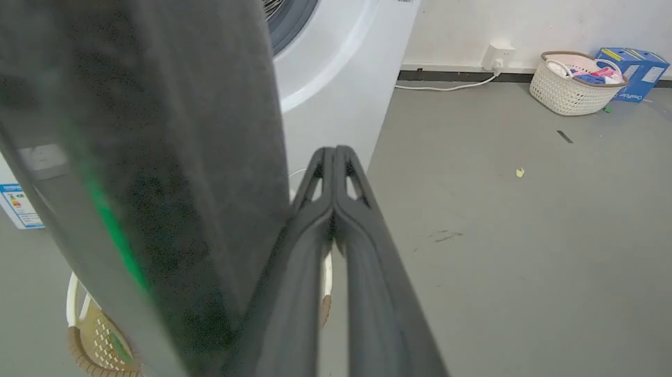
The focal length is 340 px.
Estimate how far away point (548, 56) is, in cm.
124.7
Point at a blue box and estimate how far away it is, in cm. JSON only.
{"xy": [641, 64], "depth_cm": 128.8}
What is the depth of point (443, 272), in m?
0.66
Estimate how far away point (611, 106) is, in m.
1.32
